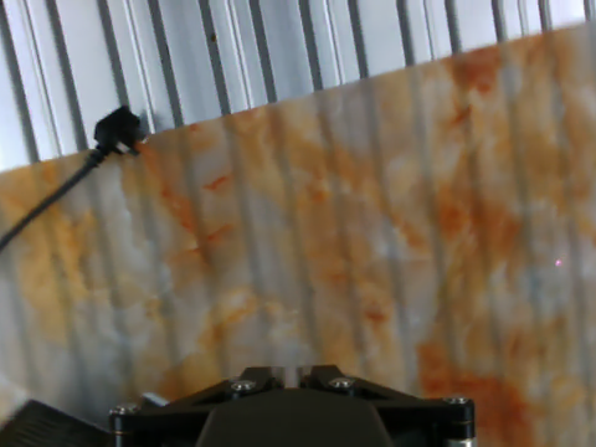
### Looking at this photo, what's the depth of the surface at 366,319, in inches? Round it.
It's 19 in away.

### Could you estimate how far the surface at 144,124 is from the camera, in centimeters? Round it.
About 47 cm from the camera.

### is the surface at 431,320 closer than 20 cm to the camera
no

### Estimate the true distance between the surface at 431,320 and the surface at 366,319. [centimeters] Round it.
I'd say 6 cm.

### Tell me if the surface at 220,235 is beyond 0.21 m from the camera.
yes

